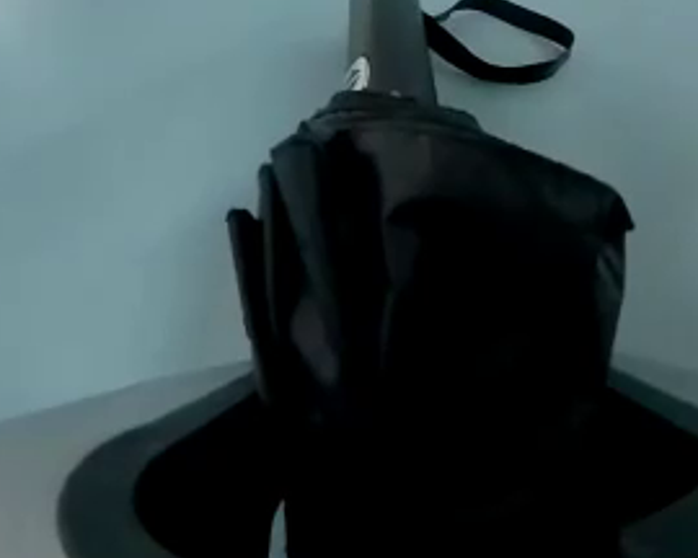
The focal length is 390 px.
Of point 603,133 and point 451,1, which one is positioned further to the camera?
point 451,1

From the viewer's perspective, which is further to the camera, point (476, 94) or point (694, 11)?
point (694, 11)

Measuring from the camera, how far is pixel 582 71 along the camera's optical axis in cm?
15.5

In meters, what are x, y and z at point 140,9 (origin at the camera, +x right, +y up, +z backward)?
(-0.136, 0.155, -0.193)

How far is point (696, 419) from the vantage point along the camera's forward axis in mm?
76

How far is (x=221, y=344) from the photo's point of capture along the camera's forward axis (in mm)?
123

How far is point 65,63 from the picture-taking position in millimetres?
178

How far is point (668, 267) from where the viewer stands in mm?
119

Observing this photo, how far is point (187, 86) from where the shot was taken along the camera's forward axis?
163mm

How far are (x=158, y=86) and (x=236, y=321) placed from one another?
4.80 inches

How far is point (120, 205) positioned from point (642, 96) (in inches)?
9.67

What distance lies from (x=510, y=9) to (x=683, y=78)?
11.3 cm

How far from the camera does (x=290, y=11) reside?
0.595 feet

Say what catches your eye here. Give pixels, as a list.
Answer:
- folded umbrella [440,269]

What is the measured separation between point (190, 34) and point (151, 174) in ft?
0.305

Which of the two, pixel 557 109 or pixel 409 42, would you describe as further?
pixel 557 109

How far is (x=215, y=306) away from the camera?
0.416ft

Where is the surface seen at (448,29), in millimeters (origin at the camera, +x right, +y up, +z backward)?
(48, 125, -165)
